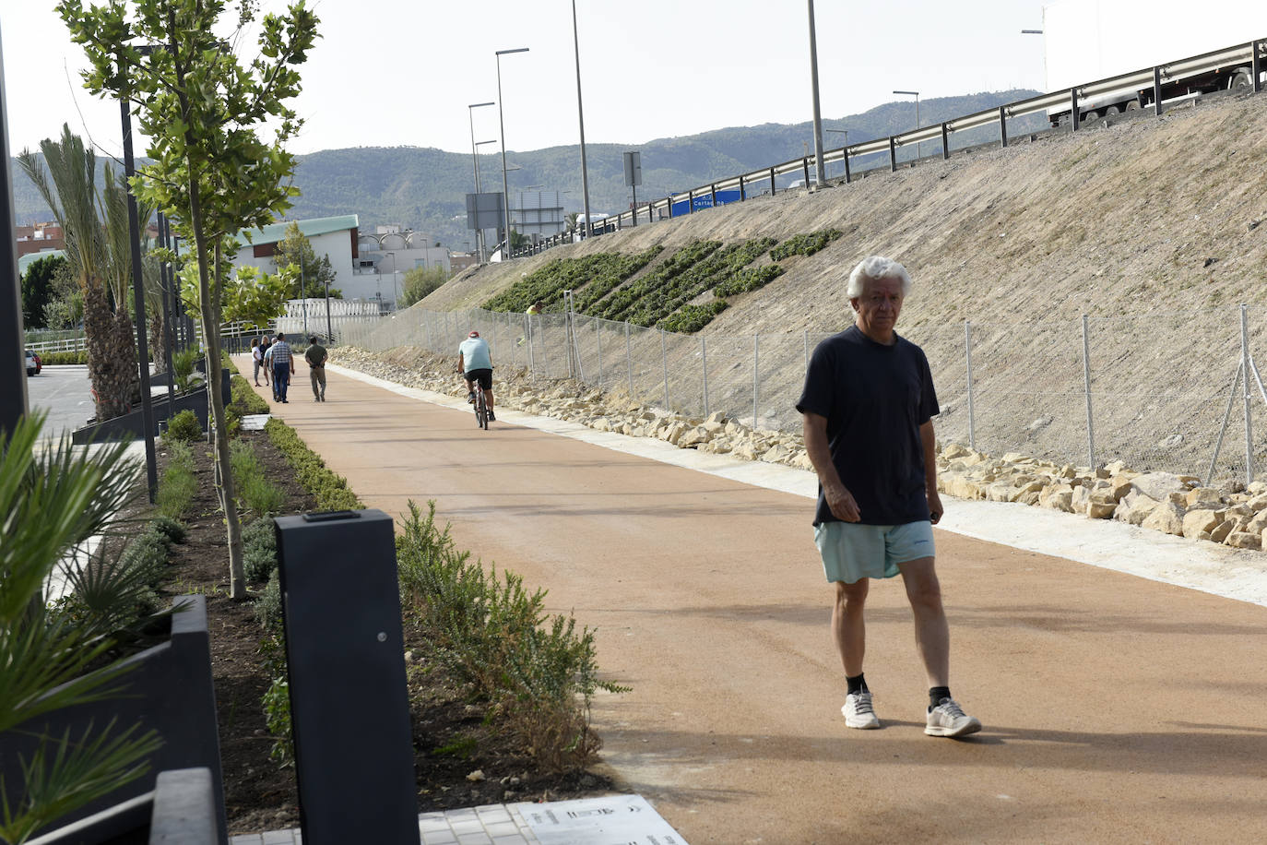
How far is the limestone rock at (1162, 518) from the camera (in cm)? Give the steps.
Edges: (1141, 522), (1182, 533)
Real span ~ 33.6 cm
Apparent span = sqrt((1182 - 1141)**2 + (533 - 522)**2) = 42 px
Focal length ~ 1270 px
Depth = focal length * real span / apparent span = 1270 * 33.6 / 42 = 1016.0 cm
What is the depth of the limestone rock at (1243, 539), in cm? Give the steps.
Edges: (1225, 539), (1261, 543)
Real span ~ 26.2 cm
Apparent span = sqrt((1261 - 1225)**2 + (543 - 539)**2) = 36 px
Depth = focal length * real span / apparent span = 1270 * 26.2 / 36 = 924.3 cm
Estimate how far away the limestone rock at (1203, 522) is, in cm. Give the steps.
Edges: (1182, 519), (1224, 519)
Real span ~ 31.5 cm
Apparent span = 1224 - 1182 = 42 px
Depth = focal length * real span / apparent span = 1270 * 31.5 / 42 = 952.5 cm
